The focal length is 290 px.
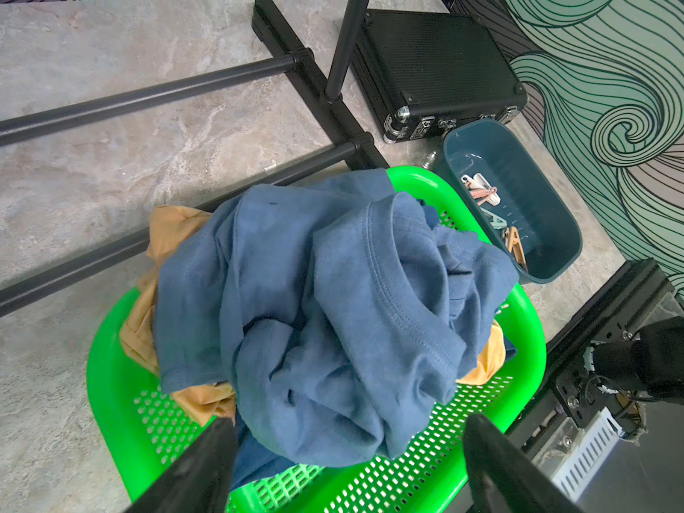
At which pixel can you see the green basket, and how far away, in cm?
[107, 355], 20.6 cm

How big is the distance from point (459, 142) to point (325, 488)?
484 millimetres

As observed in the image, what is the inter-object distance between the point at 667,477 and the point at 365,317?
1.940ft

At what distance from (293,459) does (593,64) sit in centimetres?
79.0

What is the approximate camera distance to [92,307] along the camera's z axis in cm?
29.4

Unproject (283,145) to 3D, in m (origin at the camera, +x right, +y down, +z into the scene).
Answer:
(-0.084, -0.149, 0.420)

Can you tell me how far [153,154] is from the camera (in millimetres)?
363

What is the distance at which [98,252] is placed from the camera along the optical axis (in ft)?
0.944

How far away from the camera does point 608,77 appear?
1.762ft

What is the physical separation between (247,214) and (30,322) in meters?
0.247

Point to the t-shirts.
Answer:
(321, 288)

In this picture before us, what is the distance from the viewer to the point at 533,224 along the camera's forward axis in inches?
19.03

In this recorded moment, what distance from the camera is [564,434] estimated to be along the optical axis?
381 mm

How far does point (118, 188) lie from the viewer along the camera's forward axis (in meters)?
0.339

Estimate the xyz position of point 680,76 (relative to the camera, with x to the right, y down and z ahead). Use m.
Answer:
(0.560, -0.279, 0.467)

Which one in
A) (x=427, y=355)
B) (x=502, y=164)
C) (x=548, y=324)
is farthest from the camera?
(x=502, y=164)

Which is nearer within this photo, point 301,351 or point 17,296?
point 301,351

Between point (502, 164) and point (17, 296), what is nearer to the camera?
point (17, 296)

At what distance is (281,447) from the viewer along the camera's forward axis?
20.1cm
